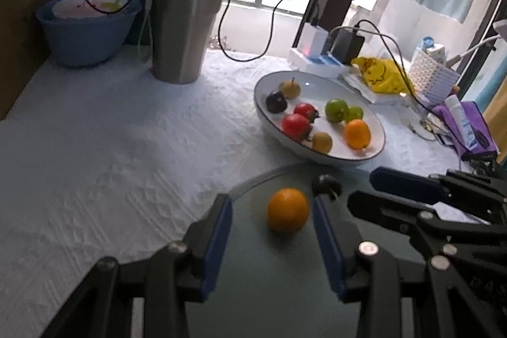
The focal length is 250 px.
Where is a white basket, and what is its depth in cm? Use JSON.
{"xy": [431, 77], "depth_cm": 44.9}
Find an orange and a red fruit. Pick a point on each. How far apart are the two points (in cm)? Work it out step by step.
Orange: at (288, 208), depth ≈ 17.4 cm
Red fruit: at (295, 125), depth ≈ 25.8 cm
Difference across the image ≈ 6.7 cm
Depth difference = 25.8 - 17.4 = 8.4 cm
Distance = sqrt(difference across the image^2 + depth difference^2) = sqrt(6.7^2 + 8.4^2) = 10.7 cm
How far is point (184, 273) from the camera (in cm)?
6.9
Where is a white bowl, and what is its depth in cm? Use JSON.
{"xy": [317, 90], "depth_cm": 36.1}
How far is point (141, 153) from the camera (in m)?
0.203
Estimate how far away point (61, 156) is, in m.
0.163
